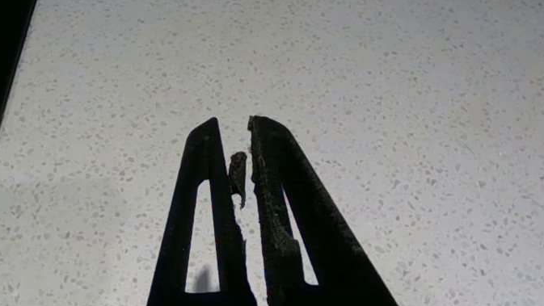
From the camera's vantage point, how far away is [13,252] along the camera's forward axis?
25.7 centimetres

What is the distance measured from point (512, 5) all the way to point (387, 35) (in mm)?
98

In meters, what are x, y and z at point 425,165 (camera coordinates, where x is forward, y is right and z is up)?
(0.310, 0.086, -0.007)

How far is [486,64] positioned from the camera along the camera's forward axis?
357 millimetres

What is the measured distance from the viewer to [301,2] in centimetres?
37.6

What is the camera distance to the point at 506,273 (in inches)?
11.00

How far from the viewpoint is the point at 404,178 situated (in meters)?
0.304

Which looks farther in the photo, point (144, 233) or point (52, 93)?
point (52, 93)

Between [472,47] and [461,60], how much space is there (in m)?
0.015

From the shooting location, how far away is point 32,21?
34.6 centimetres

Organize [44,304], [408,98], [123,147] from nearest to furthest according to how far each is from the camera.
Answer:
[44,304] < [123,147] < [408,98]

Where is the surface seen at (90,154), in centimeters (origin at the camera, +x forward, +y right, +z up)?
(29.3, -10.6, -0.1)

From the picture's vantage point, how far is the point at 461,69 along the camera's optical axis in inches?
13.92

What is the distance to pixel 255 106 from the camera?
323mm

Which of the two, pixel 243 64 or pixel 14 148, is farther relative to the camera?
pixel 243 64

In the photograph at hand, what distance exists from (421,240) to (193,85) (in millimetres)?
161

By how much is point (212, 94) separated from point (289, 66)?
0.182 feet

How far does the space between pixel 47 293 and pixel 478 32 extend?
1.047 feet

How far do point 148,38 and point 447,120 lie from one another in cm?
19.9

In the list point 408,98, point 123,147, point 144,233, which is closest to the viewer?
point 144,233

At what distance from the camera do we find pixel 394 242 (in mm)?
283

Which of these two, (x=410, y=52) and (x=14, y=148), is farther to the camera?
(x=410, y=52)

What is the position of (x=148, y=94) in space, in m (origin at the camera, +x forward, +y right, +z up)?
(0.320, -0.078, 0.037)
